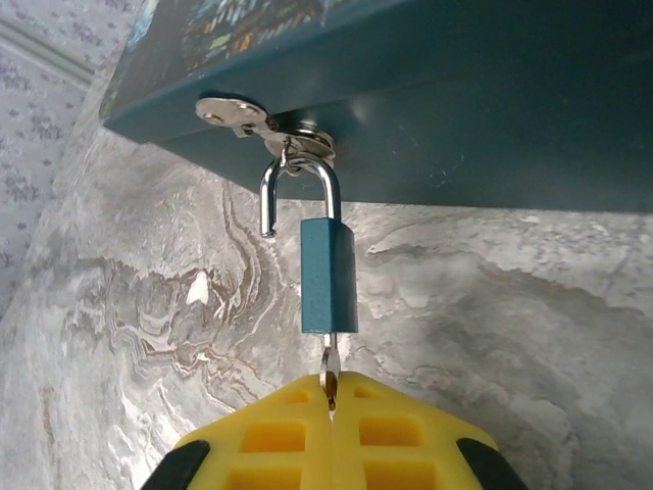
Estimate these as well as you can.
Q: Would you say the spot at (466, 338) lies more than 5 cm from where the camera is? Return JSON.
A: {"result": true}
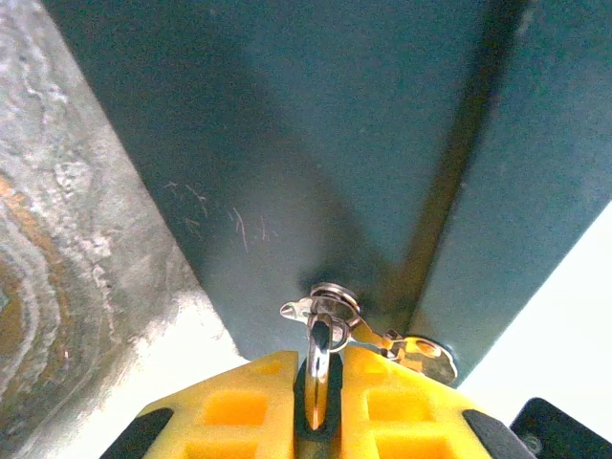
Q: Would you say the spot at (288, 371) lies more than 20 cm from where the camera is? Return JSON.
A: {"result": false}
